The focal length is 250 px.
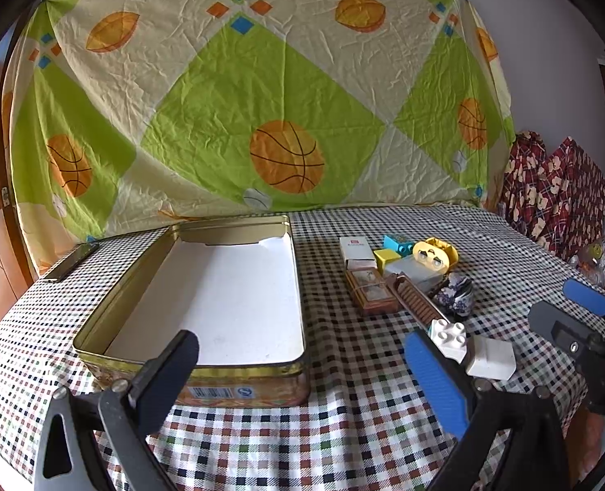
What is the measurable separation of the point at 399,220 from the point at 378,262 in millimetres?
236

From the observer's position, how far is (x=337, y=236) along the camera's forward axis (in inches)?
17.52

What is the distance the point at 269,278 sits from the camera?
30.9 centimetres

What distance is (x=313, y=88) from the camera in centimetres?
44.3

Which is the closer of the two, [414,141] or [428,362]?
[428,362]

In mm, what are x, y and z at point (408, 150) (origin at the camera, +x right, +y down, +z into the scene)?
(259, -235, 541)

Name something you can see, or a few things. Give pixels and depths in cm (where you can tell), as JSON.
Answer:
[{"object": "dark phone", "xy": [70, 261]}, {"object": "white charger", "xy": [491, 357], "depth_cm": 15.1}, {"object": "basketball-print sheet", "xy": [267, 104], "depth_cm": 43.8}, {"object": "brown box", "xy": [371, 294], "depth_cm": 25.6}, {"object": "white box", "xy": [356, 249], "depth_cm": 33.3}, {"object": "open gold tin", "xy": [221, 381], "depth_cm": 13.3}]

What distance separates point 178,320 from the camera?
0.753 ft

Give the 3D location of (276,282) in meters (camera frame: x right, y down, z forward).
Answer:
(-0.032, 0.045, 0.299)

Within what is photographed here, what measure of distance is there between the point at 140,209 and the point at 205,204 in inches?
6.19

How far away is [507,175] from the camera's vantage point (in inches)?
25.19

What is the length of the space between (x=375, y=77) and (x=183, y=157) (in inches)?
17.75

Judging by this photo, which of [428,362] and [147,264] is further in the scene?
[147,264]

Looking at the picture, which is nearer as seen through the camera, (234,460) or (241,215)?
(234,460)

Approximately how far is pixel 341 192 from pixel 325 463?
1.698 ft

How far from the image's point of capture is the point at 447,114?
20.40 inches

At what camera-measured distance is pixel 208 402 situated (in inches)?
5.70

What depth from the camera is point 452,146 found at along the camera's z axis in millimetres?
558
